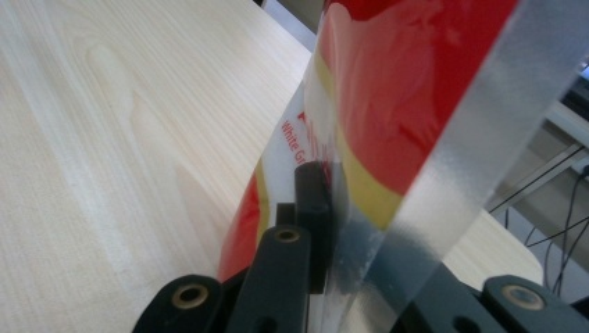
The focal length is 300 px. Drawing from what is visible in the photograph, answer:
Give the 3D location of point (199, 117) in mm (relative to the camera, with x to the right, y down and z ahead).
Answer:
(-82, -43, 263)

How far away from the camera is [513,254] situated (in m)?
0.33

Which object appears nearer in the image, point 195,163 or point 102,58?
point 195,163

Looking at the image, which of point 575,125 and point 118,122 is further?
point 575,125

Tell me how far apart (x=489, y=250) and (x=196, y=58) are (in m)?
0.38

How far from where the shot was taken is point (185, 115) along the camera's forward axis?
25.7 centimetres

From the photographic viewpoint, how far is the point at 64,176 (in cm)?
17.0

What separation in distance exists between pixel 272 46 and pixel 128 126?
0.30m

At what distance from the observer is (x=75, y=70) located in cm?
23.8

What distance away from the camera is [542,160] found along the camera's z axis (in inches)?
48.77

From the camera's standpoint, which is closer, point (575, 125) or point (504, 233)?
point (504, 233)

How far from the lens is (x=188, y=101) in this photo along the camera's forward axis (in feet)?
0.89

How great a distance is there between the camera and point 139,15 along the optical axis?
351 millimetres

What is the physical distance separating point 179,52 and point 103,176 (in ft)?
0.66

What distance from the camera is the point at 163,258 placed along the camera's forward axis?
0.531ft

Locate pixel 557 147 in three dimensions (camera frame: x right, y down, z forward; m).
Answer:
(1.053, -0.075, 1.196)

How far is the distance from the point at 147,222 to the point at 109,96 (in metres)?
0.12

